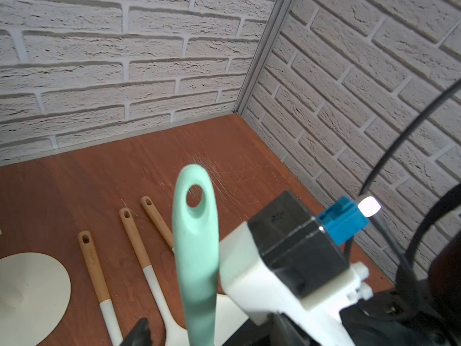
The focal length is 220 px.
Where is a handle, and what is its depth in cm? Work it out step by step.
Pixel: (125, 212)
Opposite edges: (123, 208), (146, 266)
Size in pixels = √((146 - 123)² + (266 - 208)²) = 62 px
Real size ≈ 12.0 cm
Depth = focal length · real size / size in pixels = 220 · 12.0 / 62 = 42.6 cm
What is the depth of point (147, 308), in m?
0.370
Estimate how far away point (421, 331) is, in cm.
13.1
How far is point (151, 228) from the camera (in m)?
0.449
